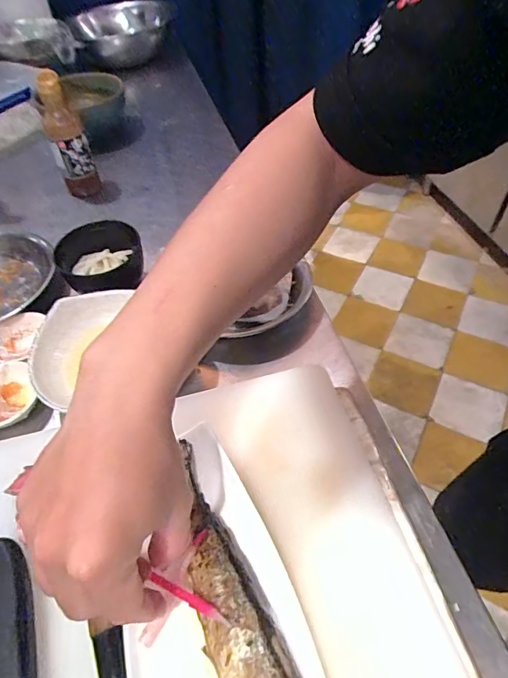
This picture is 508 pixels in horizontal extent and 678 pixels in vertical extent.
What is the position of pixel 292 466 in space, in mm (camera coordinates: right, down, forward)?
(29, 97, 333)

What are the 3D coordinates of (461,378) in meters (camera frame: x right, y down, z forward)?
(0.633, 0.121, 1.337)

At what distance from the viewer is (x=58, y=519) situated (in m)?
0.20

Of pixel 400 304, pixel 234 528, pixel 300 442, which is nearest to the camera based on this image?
pixel 234 528

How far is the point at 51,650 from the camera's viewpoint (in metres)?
0.26

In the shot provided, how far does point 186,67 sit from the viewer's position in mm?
946

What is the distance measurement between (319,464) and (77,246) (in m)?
0.37

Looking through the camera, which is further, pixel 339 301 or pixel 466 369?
pixel 339 301

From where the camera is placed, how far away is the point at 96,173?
64.9cm

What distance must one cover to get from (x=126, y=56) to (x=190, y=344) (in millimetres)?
902

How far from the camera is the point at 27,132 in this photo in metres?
0.77

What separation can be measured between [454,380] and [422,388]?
101mm

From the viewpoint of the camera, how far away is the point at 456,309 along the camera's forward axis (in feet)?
4.88

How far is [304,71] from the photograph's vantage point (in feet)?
2.70

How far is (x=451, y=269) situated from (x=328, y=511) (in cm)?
151.0

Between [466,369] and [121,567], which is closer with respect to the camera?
[121,567]

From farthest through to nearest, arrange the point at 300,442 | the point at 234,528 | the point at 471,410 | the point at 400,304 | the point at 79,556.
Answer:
the point at 400,304, the point at 471,410, the point at 300,442, the point at 234,528, the point at 79,556

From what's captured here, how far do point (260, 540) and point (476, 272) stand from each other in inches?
61.90

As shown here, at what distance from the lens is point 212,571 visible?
0.27 m

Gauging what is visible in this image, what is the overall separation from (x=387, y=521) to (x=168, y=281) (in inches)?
9.07

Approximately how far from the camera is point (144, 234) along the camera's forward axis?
1.964 ft

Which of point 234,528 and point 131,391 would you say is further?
point 234,528

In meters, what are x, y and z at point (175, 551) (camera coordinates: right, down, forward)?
(-0.044, 0.119, 0.246)
